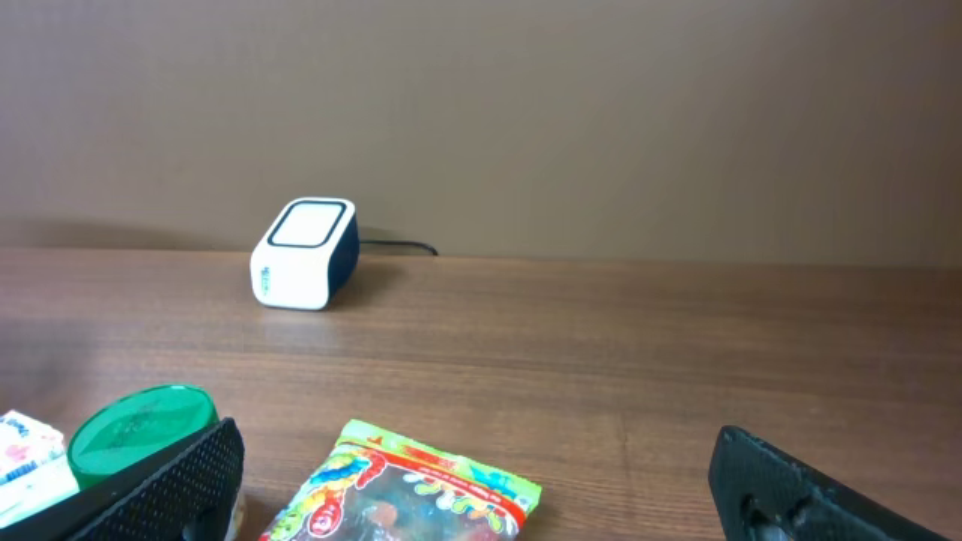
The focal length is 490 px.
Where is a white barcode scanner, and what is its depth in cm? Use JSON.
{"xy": [308, 247], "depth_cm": 51.2}
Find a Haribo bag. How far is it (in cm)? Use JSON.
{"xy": [393, 490], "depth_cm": 26.4}
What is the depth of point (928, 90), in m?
0.50
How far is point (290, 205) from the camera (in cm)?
57.0
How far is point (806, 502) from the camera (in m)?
0.07
